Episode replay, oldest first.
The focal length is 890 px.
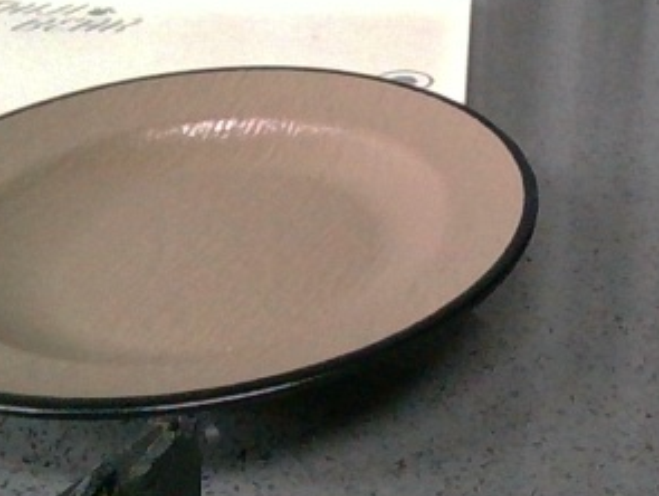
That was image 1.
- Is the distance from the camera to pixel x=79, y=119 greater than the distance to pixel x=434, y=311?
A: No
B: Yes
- B
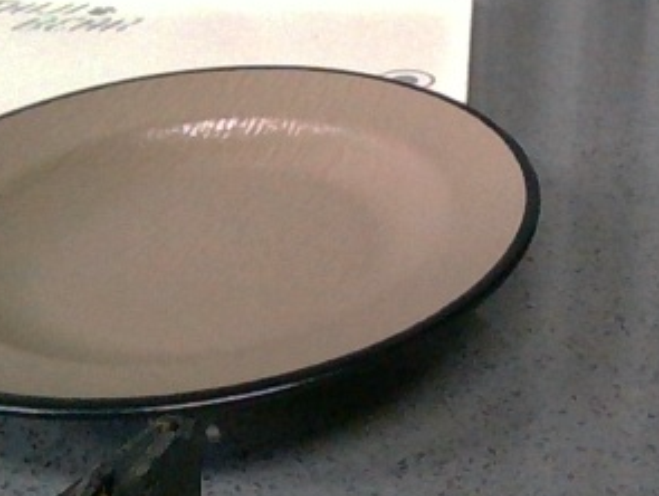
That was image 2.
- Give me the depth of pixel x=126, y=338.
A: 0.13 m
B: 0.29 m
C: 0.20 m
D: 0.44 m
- B
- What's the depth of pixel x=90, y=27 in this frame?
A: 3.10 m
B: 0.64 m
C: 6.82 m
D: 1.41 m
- B
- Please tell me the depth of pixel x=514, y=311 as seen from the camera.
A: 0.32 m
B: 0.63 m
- A
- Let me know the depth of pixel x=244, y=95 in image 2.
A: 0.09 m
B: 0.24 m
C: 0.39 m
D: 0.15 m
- C
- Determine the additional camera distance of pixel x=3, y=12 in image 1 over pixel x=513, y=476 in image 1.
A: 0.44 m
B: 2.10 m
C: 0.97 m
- A
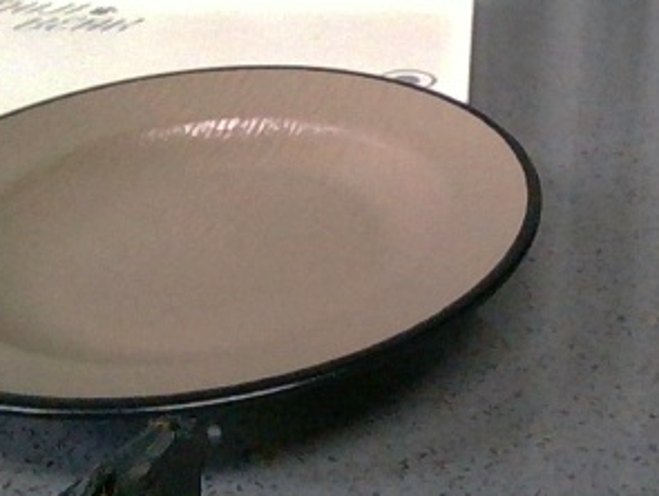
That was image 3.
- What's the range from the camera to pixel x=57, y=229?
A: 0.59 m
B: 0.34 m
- B
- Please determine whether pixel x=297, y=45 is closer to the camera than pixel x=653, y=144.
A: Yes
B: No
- B
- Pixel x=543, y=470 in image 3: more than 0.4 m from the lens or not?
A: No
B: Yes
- A
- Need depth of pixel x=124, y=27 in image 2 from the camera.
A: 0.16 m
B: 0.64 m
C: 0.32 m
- B
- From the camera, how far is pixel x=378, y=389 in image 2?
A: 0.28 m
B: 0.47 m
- A
